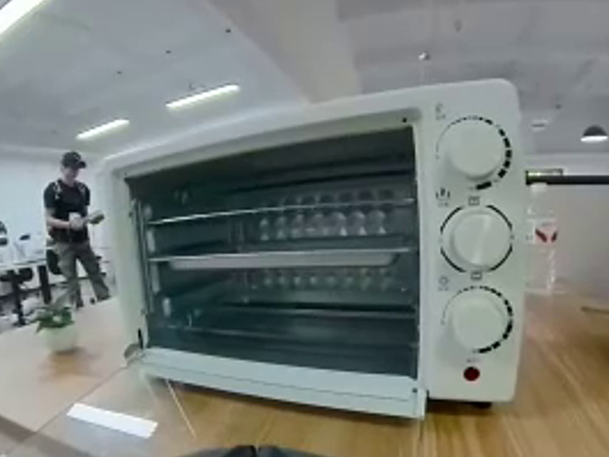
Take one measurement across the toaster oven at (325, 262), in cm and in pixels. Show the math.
True size ≈ 25.8 cm
Edges: (307, 108), (342, 406)
Size in pixels = sqrt((342 - 307)^2 + (406 - 108)^2) = 300 px
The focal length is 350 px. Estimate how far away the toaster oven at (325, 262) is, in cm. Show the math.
Distance = focal length * true size / size in pixels = 350 * 25.8 / 300 = 30.1 cm
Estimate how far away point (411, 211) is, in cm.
28.0
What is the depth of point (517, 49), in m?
3.797
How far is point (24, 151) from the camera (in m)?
5.548
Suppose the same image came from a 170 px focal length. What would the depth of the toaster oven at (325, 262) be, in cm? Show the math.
Distance = focal length * true size / size in pixels = 170 * 25.8 / 300 = 14.6 cm
